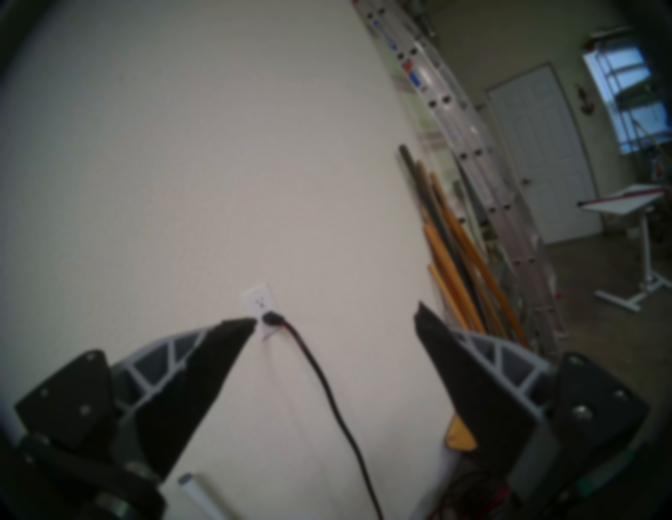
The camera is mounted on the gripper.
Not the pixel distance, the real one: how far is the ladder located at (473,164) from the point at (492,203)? 21.6 cm
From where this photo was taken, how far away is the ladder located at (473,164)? 119.6 cm
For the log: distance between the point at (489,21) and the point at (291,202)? 363.3 cm
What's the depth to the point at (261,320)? 55.9 cm
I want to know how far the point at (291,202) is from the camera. 67.6 cm
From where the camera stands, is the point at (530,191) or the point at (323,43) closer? The point at (323,43)
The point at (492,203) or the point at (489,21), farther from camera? The point at (489,21)
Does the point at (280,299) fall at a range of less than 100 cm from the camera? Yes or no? Yes
